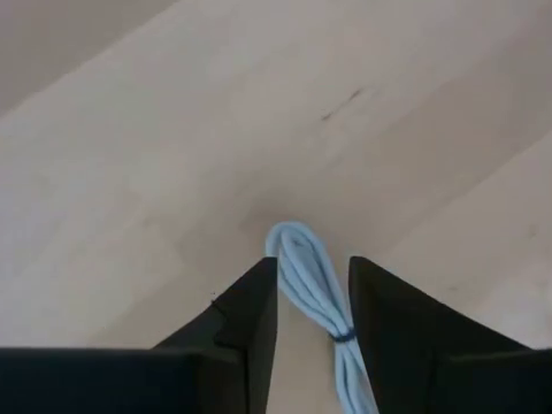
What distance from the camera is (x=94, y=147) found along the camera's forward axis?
150 millimetres

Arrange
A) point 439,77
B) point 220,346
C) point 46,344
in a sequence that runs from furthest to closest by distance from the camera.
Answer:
point 439,77 > point 46,344 > point 220,346

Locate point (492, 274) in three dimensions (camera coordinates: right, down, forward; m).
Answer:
(0.107, 0.033, 0.182)

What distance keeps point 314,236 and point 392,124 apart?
0.063m

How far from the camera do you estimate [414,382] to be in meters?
0.059

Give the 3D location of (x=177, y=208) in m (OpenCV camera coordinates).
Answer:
(-0.041, 0.001, 0.156)

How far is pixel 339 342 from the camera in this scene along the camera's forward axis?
0.548 ft

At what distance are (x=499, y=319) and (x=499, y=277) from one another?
21 mm

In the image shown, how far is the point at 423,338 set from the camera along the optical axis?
0.061 metres

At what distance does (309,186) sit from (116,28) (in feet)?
0.335

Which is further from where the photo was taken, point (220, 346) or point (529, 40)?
point (529, 40)

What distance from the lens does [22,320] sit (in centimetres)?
14.9

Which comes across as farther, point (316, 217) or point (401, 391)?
point (316, 217)

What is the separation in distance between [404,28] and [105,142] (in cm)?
13.9

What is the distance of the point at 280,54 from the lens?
0.523ft

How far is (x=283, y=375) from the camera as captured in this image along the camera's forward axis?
16.8 cm

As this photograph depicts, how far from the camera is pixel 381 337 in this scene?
0.072m
